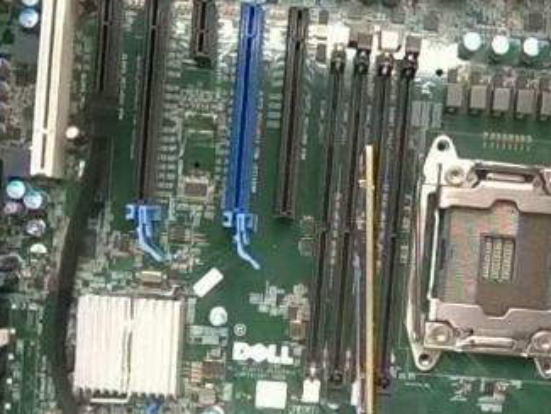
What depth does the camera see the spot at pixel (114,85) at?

29.7 cm

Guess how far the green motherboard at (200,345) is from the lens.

29.6 cm

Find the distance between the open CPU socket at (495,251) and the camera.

28.7 cm

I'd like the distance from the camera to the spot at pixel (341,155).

29.3 cm

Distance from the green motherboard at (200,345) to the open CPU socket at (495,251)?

13.7 cm

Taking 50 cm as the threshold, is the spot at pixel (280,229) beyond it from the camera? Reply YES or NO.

NO

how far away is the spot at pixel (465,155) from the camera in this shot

29.1 cm

